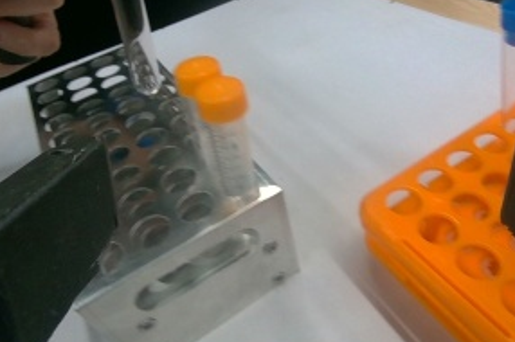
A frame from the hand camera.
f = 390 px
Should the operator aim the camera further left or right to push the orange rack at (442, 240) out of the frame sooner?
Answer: left
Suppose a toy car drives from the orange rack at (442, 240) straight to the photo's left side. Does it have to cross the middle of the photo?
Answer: yes
